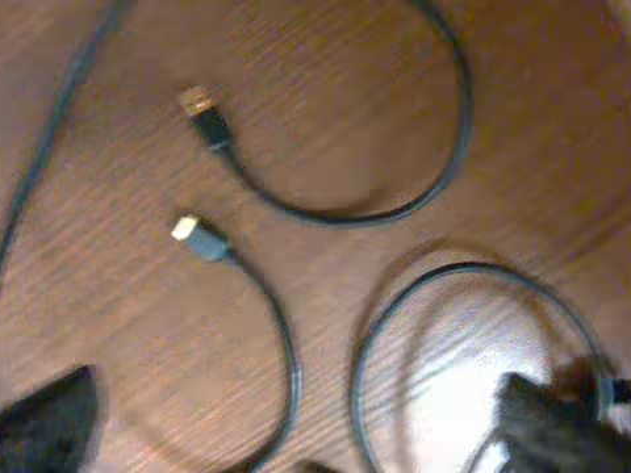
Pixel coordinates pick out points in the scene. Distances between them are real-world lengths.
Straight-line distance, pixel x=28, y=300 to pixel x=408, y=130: 22.2 centimeters.
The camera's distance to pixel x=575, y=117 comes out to 23.9 centimeters.
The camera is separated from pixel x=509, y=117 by 23.6 centimeters.
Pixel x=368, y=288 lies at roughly 23.5 centimeters from the camera.
